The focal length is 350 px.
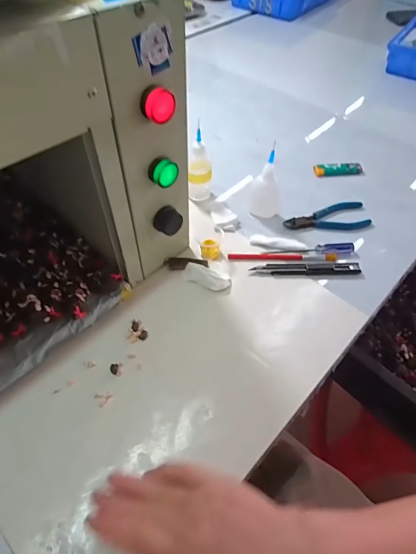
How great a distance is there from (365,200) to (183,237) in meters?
0.297

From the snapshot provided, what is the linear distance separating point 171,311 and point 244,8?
109.4cm

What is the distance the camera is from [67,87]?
24.5 centimetres

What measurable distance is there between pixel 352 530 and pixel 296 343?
18.4 cm

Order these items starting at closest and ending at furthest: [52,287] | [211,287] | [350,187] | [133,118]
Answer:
[133,118], [52,287], [211,287], [350,187]

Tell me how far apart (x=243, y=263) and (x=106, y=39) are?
0.940 feet

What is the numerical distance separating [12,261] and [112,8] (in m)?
0.295

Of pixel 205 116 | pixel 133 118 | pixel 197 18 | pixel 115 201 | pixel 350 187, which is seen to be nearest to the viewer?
pixel 133 118

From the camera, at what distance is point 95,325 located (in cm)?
40.0

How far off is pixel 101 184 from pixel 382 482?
2.395 ft

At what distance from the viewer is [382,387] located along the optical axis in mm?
567

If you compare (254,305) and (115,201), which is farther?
(254,305)

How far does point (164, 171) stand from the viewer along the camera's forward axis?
34.4 cm

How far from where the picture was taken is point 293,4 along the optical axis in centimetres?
100.0

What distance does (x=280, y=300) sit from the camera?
431 mm

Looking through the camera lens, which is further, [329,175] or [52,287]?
[329,175]

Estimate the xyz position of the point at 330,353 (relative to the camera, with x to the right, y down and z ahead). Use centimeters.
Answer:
(14.0, 8.8, 39.9)

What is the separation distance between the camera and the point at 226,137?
682 millimetres

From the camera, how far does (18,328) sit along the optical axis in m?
0.364

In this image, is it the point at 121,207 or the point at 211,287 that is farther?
the point at 211,287

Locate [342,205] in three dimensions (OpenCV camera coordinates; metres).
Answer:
(0.202, -0.108, 0.529)

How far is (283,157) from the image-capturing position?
623mm

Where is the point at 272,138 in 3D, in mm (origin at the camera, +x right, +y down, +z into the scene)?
(123, -264, 666)
